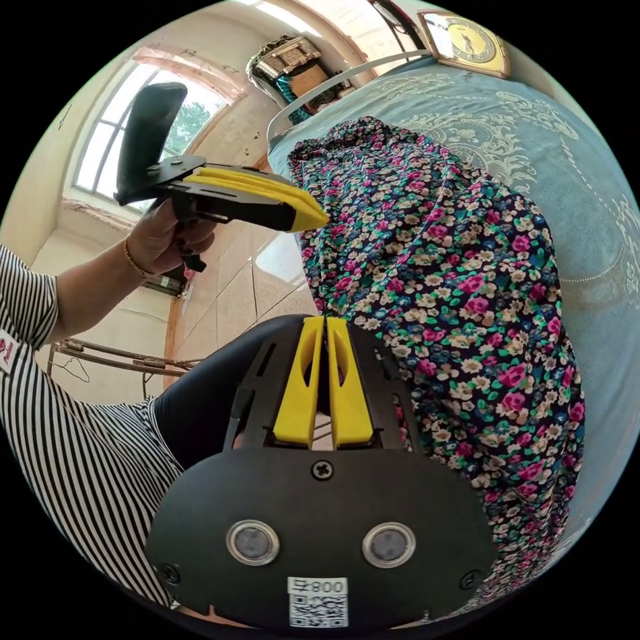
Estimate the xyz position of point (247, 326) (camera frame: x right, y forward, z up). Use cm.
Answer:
(-49.6, 123.7, -3.9)

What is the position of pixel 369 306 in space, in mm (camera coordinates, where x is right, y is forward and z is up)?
(45, 168, 12)

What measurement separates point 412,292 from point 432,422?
10.5 centimetres

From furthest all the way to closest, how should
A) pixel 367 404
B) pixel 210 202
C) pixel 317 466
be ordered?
pixel 210 202, pixel 367 404, pixel 317 466

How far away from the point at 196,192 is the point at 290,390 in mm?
125

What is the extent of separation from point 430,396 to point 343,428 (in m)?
0.096

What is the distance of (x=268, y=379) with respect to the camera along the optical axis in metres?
0.077

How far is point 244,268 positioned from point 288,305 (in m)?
0.718

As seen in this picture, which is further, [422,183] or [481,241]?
[422,183]

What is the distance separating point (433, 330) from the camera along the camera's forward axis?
0.129 m

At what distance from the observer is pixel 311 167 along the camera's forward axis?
0.271 meters

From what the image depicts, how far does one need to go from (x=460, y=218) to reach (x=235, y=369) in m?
0.279

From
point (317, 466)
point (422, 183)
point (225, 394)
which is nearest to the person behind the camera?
point (317, 466)

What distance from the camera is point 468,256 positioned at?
12.1 centimetres

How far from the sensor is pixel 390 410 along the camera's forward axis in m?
0.065

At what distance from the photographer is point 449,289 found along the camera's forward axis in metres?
0.127

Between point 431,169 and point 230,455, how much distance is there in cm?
27.1

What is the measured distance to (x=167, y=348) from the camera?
9.083 feet

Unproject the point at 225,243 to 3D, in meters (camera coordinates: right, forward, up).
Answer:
(-1.100, 1.961, 0.899)

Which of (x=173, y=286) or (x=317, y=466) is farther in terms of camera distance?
(x=173, y=286)

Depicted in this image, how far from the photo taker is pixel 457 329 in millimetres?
117

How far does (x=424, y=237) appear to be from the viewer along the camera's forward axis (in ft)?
0.470

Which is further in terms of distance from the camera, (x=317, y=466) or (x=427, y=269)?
(x=427, y=269)
